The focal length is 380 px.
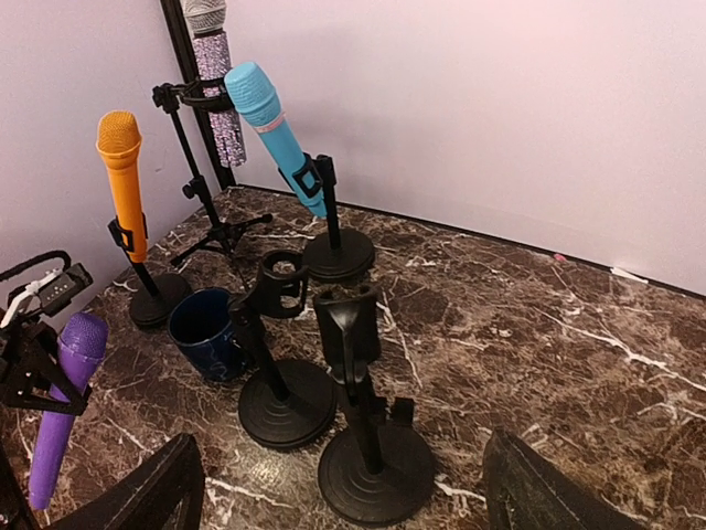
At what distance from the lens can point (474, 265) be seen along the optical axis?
522 mm

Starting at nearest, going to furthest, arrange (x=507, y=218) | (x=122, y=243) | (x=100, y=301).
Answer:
(x=122, y=243) → (x=507, y=218) → (x=100, y=301)

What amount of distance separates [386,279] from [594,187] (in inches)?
12.90

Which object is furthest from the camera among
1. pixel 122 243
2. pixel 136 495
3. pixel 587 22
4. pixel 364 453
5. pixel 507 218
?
pixel 507 218

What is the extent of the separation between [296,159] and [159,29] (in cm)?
52.5

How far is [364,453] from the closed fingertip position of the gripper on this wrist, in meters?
0.210

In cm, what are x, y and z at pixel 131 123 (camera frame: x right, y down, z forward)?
(-21.2, -14.3, 32.1)

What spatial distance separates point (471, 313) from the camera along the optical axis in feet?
1.506

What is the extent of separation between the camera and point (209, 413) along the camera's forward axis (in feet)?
1.325

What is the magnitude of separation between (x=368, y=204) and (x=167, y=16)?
58.2 cm

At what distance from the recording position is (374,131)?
58.8cm

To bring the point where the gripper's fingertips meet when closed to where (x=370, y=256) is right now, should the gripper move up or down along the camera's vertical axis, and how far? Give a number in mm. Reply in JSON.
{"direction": "up", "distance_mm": 65}

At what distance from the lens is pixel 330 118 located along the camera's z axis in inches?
24.25

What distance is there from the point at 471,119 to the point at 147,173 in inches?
24.63

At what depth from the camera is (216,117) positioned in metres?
0.430

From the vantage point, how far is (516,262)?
512mm

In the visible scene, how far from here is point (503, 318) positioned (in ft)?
1.455

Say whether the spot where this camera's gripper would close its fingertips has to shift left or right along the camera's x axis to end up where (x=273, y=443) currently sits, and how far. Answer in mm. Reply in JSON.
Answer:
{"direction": "left", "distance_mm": 72}

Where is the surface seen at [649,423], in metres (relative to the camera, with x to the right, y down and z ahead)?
(0.333, 0.171, 0.292)

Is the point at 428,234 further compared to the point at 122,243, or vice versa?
the point at 428,234

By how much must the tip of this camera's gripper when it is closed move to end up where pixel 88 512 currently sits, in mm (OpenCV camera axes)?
(-50, -4, -42)

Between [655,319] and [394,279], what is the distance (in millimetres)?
380

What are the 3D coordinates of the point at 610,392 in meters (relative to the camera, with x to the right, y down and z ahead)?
(0.300, 0.141, 0.334)

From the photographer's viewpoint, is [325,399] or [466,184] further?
[466,184]

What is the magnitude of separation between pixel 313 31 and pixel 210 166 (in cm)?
43.6

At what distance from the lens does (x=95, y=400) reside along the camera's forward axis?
1.413 ft
